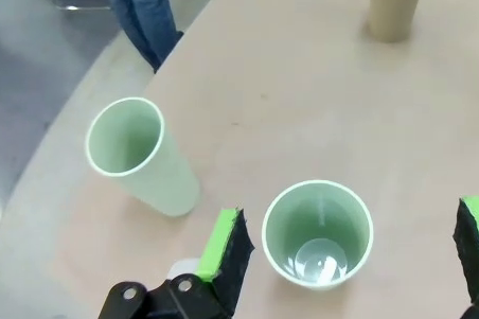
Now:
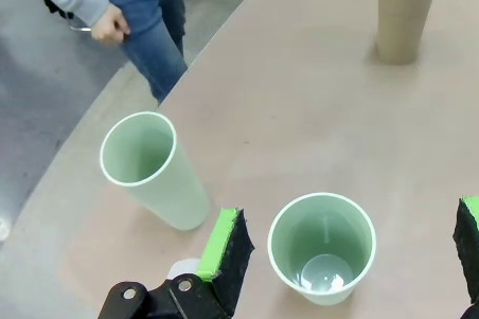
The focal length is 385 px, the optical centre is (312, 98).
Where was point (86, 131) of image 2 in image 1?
[73, 112]
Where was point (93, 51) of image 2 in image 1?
[79, 30]
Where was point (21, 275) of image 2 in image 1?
[14, 260]
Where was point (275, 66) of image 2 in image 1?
[263, 44]
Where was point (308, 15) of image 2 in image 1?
out of view
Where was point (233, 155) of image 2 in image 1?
[223, 137]
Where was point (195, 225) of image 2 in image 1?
[186, 211]
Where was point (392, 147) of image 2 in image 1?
[385, 128]
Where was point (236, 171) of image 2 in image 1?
[226, 153]
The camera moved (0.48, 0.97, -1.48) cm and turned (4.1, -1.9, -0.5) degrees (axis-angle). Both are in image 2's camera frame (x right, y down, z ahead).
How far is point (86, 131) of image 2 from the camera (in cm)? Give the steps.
Same point in image 1: (73, 112)
Lens distortion: too large to triangulate
Depth by eye: about 169.6 cm
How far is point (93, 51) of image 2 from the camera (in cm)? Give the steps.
Same point in image 1: (79, 30)
Lens distortion: too large to triangulate
Depth by eye: about 206.4 cm
